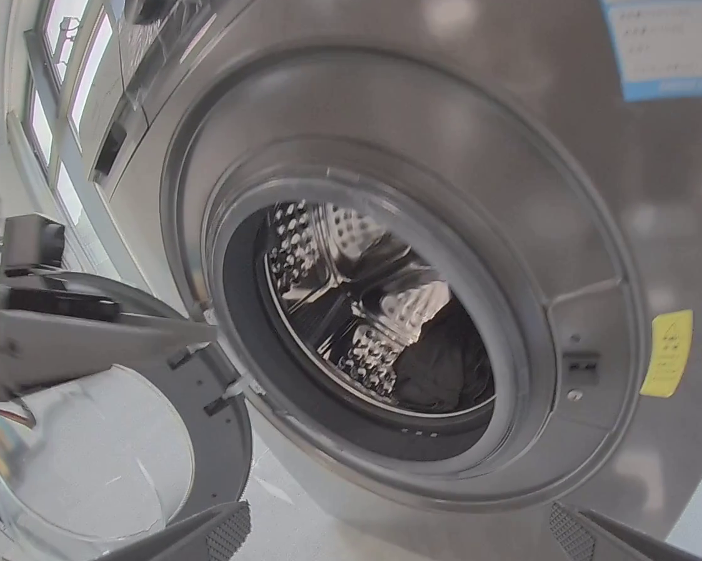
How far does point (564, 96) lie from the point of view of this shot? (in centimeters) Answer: Approx. 10.4 cm
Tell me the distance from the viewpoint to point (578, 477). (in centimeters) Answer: Approx. 17.8 cm
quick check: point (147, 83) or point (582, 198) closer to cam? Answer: Point (582, 198)
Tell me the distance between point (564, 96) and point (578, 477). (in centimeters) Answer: Approx. 25.0 cm
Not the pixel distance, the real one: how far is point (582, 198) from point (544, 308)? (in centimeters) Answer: Approx. 6.3 cm
